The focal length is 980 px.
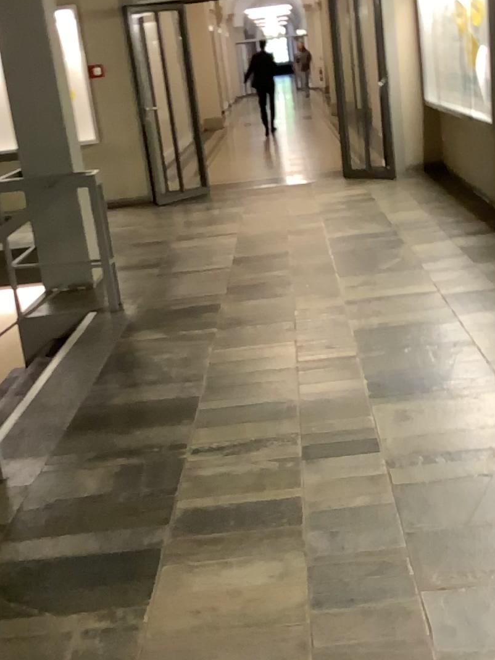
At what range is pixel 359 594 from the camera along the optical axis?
2.70 metres

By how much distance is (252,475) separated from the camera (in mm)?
3593

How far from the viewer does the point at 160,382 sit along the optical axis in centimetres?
476

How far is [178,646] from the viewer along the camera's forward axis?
8.47 feet

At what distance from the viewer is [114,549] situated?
3.18m

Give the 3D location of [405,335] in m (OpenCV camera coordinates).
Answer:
(0.80, 0.03, 4.95)

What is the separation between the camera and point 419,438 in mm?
3706

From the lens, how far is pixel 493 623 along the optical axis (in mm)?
2486

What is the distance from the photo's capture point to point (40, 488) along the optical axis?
3.73 m

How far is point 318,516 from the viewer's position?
10.5ft
